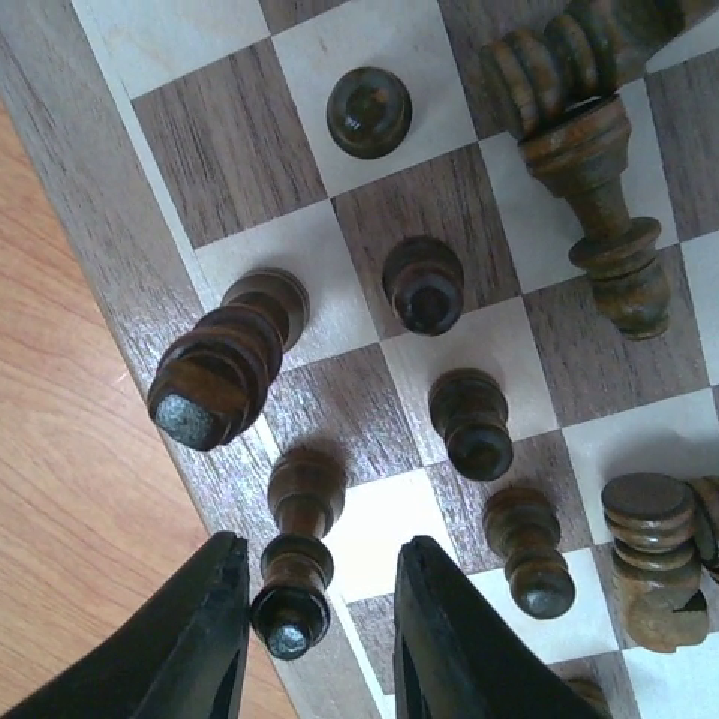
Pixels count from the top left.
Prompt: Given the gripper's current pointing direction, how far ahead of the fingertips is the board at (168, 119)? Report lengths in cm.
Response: The board at (168, 119): 5.1 centimeters.

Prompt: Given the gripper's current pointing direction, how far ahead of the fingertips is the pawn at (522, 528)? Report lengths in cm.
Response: The pawn at (522, 528): 2.1 centimeters.

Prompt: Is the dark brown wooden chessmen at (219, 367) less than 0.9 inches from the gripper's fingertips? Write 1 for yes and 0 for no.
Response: 0

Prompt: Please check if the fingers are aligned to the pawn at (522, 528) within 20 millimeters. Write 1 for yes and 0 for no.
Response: 0

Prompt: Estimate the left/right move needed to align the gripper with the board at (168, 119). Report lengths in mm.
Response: Should be 31 millimeters to the left.

